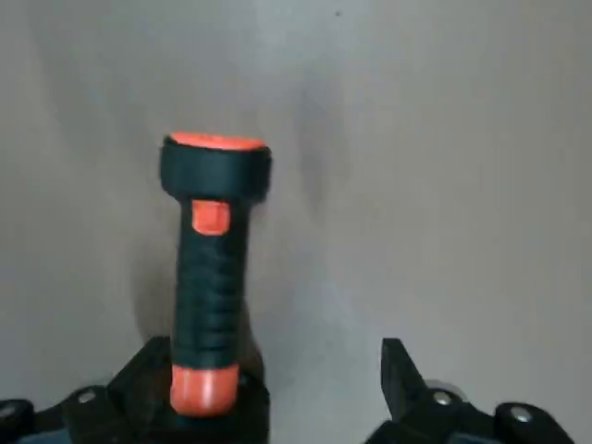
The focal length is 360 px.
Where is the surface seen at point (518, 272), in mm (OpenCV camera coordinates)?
(151, 31, 244)

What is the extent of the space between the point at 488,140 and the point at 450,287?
98 mm

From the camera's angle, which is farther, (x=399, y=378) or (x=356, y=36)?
(x=356, y=36)

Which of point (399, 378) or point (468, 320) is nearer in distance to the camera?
point (399, 378)

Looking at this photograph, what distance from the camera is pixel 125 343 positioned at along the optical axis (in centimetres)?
23.1

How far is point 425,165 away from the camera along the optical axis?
223mm

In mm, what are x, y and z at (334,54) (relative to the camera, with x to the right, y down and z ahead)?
(21, -99, 205)

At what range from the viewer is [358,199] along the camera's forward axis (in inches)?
8.82

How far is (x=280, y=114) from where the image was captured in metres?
0.209

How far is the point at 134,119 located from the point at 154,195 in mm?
44

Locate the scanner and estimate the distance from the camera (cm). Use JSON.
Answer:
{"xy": [212, 277], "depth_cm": 15.7}

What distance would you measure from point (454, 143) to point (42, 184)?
9.75 inches

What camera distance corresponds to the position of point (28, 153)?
202 mm

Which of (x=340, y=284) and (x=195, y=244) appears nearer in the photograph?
(x=195, y=244)

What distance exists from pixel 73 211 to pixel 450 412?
0.217m

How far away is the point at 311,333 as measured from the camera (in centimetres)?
24.1

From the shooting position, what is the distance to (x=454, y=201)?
0.229 metres

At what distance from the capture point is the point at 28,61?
0.632 ft
